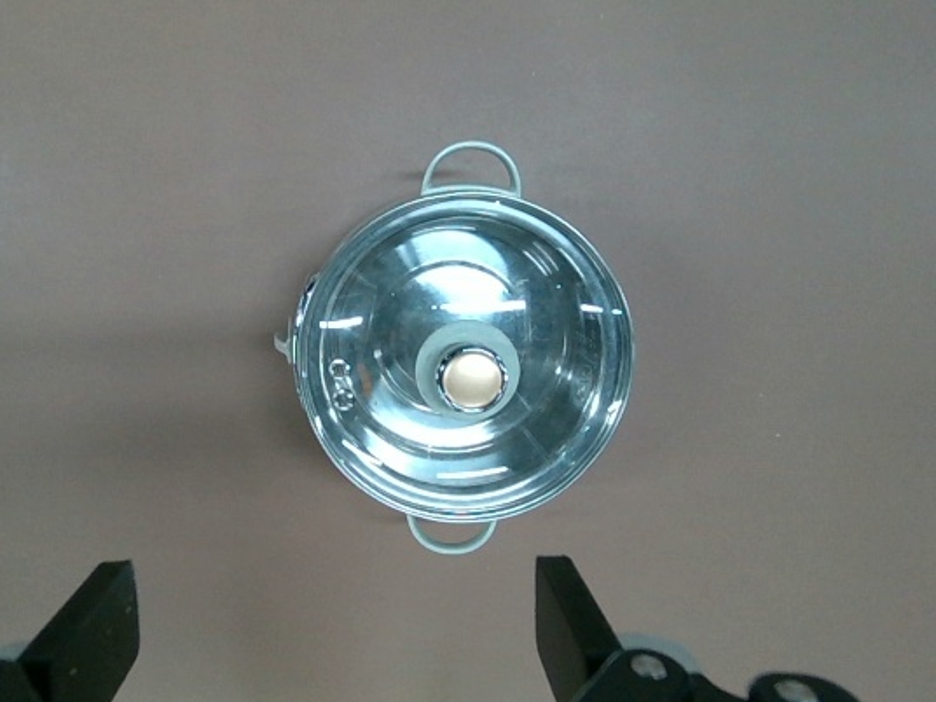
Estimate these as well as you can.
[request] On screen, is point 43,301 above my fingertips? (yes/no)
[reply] yes
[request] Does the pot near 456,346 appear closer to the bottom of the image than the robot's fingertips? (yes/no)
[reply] no
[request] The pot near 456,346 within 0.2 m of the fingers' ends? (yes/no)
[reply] no
